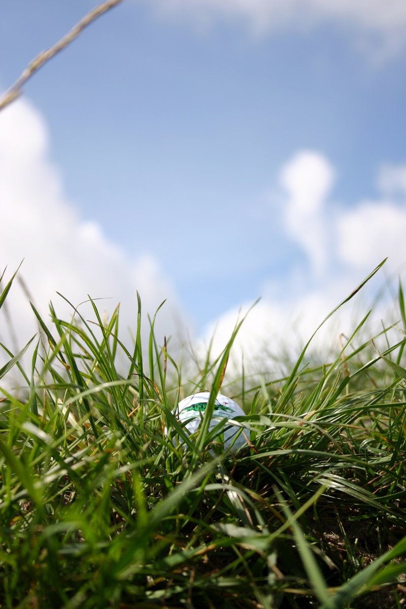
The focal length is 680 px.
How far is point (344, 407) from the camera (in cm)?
35.9
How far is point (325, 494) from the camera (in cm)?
34.2
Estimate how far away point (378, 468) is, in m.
0.35
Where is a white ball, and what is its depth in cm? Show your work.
Location: (220, 414)
Opposite edges: (180, 401), (246, 433)
Apparent size = √((246 - 180)² + (433 - 401)²) = 73 px
True size ≈ 4.1 cm
Distance = focal length × true size / apparent size = 680 × 4.1 / 73 = 38.2 cm
